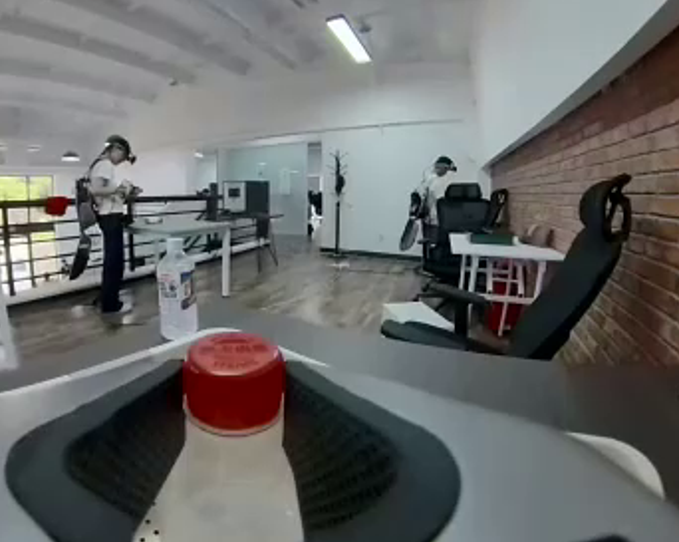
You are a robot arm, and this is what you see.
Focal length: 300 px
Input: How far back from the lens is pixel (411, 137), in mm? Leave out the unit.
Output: 4576
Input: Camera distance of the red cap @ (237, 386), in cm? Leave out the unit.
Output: 8.8
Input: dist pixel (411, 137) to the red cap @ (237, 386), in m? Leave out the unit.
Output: 5.090
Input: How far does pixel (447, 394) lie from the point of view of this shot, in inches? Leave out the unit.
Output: 17.9
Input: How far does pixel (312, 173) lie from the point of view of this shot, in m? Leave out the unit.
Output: 5.292
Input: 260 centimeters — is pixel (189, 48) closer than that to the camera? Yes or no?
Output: no
